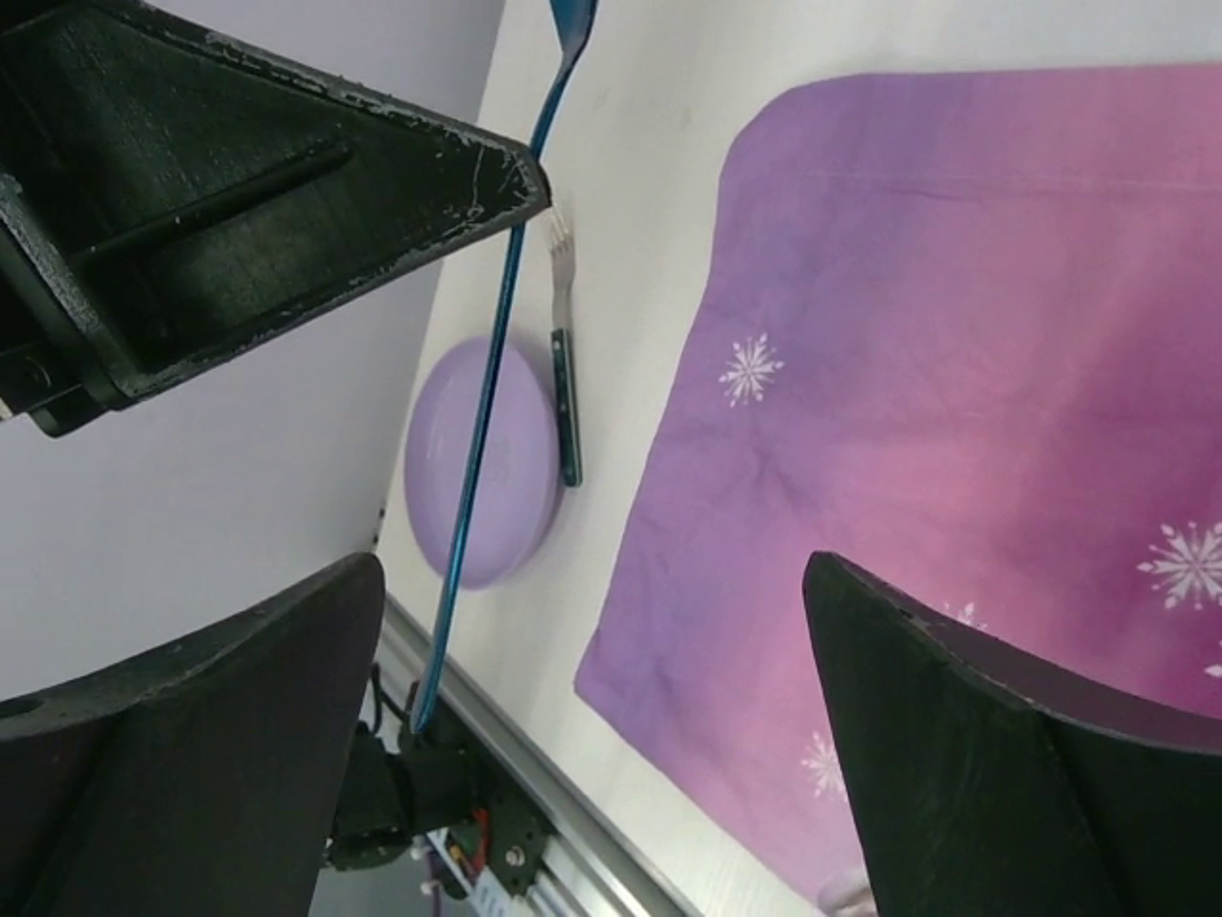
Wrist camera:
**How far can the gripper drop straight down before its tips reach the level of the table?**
About 25.2 cm

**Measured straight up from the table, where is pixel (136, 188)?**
About 32.7 cm

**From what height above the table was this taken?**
About 35.4 cm

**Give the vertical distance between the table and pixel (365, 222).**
About 29.5 cm

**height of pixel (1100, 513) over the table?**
About 0.0 cm

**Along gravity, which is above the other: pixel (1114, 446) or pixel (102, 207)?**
Pixel (102, 207)

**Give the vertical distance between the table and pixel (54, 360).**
About 33.7 cm

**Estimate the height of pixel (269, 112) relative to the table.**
About 31.1 cm

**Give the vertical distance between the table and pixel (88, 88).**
About 33.5 cm

